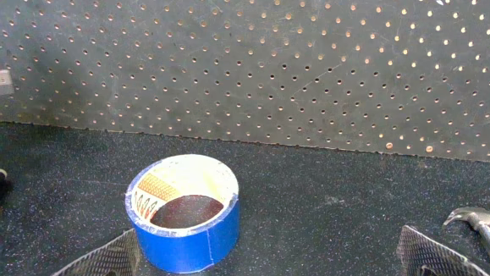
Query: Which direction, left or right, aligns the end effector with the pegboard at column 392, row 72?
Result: right
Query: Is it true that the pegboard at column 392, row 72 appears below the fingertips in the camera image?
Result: no
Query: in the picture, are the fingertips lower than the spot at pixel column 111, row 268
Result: no
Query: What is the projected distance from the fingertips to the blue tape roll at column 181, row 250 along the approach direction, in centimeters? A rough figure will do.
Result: 6
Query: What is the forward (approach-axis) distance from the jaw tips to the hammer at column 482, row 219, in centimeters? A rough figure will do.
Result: 12
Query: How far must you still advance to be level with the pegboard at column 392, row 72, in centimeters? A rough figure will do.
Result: 24
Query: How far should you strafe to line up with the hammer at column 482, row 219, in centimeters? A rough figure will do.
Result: right: 19
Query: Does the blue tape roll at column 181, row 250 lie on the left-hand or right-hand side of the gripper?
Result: left
